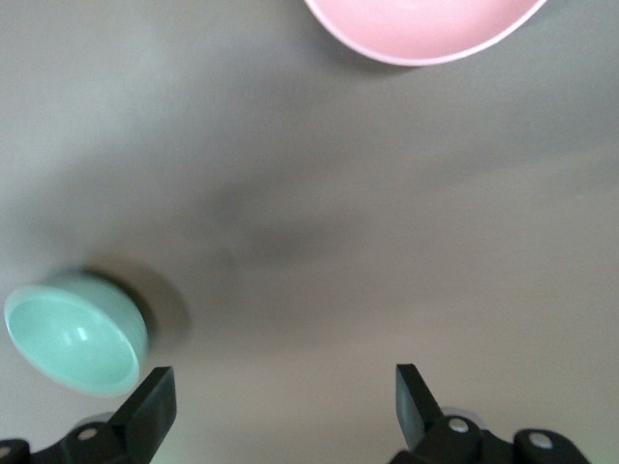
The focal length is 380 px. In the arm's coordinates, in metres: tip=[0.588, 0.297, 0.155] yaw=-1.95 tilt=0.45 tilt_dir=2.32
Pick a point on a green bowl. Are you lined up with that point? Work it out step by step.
Green bowl: pixel (78, 329)
Spot straight below the gripper: (335, 212)
Error right in the image: about -0.266 m
Error up in the image: about -0.146 m
Image right, in the arm's axes = (cos(yaw), sin(yaw)) = (cos(-1.95), sin(-1.95)) = (-0.370, -0.929)
Image up, in the arm's axes = (-sin(yaw), cos(yaw)) = (0.929, -0.370)
Move = error right * image right + error up * image up = -0.266 * (-0.370, -0.929) + (-0.146) * (0.929, -0.370) = (-0.037, 0.301) m
Target = tip + move = (0.588, 0.297) + (-0.037, 0.301) = (0.551, 0.598) m
Length of the move = sqrt((-0.037)^2 + 0.301^2) = 0.303 m
Lined up (within 0.02 m)? 0.303 >= 0.02, so no
